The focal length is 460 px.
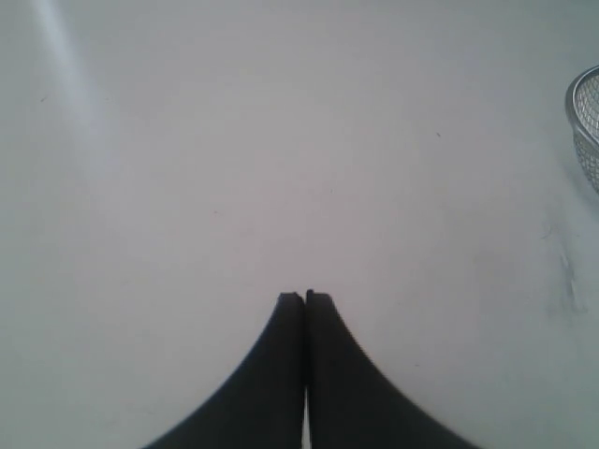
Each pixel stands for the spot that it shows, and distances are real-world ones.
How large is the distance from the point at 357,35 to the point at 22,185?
39.5 cm

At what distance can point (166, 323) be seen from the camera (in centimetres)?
25.9

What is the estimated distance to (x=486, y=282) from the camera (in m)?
0.285

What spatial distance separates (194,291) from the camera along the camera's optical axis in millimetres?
274

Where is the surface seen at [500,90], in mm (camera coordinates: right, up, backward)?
(200, 112, -459)

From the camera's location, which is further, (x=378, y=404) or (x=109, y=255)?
(x=109, y=255)

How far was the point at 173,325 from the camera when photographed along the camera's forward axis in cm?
25.8

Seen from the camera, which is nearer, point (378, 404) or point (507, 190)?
point (378, 404)

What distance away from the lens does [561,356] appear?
9.89 inches

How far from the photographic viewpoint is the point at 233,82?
46.1cm

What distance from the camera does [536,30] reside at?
574 mm

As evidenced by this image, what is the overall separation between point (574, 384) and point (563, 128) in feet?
0.837

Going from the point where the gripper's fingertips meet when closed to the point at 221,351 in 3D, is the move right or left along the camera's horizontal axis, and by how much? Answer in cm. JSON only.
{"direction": "left", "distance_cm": 4.3}

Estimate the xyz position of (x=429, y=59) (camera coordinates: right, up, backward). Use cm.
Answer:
(14.4, 15.9, -50.9)

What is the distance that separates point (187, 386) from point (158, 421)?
0.065 ft

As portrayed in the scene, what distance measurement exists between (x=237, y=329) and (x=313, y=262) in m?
0.065

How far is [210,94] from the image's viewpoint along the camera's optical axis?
0.442m

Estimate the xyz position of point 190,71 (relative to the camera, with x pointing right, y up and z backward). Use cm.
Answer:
(-11.1, 13.6, -47.5)

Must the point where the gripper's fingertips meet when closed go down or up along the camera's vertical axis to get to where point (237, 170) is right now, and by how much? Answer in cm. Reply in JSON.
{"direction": "up", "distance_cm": 5.8}

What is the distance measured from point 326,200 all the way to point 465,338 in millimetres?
131

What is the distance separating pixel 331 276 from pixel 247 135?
163 mm

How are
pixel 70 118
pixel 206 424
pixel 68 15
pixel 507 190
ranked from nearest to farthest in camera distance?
1. pixel 206 424
2. pixel 507 190
3. pixel 70 118
4. pixel 68 15

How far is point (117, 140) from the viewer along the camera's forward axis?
1.253 feet

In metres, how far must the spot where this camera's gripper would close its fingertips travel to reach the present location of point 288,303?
0.013

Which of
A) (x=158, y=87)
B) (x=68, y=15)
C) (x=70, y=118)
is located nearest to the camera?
(x=70, y=118)

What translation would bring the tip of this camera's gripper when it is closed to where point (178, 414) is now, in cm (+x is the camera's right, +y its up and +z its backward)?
(-6.0, -7.0, -10.5)

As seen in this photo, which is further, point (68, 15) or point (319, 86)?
point (68, 15)
